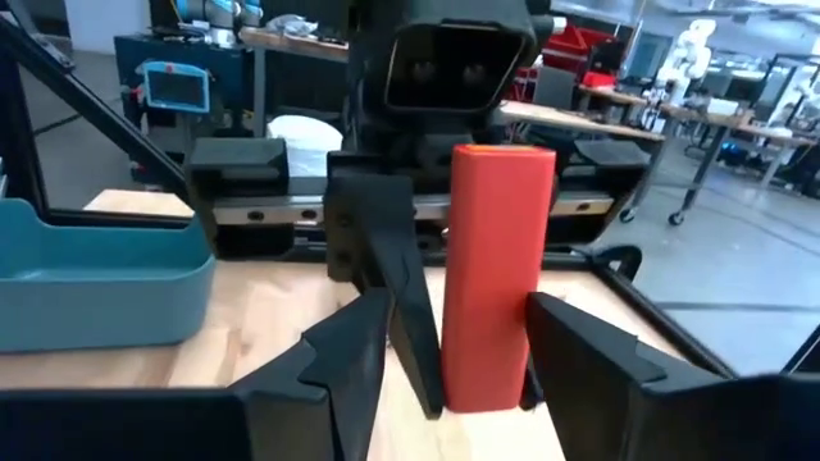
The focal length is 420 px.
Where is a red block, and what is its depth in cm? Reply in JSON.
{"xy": [502, 173], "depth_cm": 10.0}
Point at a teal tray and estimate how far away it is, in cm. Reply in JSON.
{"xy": [106, 286], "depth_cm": 30.9}
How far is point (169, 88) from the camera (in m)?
2.06
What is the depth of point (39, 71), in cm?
37.3
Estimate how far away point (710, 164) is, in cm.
343.6
